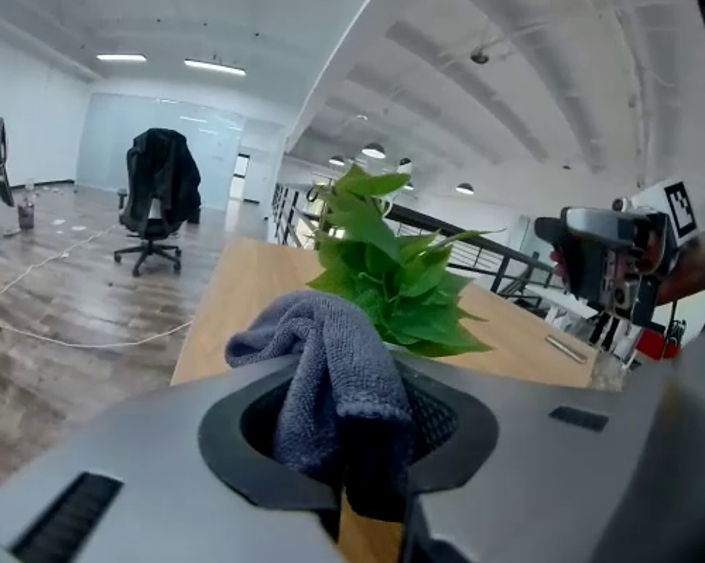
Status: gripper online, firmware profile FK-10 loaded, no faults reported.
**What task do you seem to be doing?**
Wiping a plant's leaves with a cloth

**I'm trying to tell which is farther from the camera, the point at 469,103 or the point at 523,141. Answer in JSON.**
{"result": "point at 523,141"}

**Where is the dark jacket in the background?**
It is draped over the back of an office chair.

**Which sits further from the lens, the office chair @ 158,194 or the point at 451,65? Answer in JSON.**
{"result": "point at 451,65"}

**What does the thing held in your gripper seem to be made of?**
It seems to be made of soft, fuzzy fabric, like a towel.

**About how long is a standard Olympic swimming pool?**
An Olympic swimming pool is 50 metres long.

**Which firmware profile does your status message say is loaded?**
The loaded firmware profile is FK-10.

